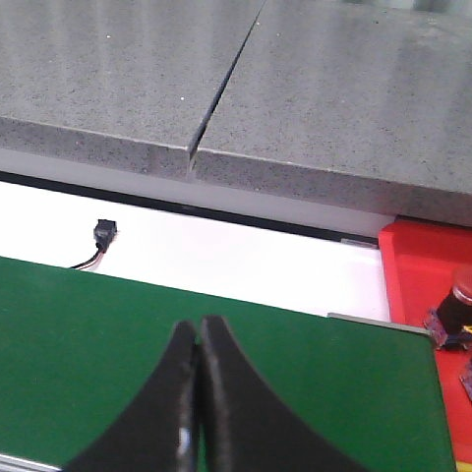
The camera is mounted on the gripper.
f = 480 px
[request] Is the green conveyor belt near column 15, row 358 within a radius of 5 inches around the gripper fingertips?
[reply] nope
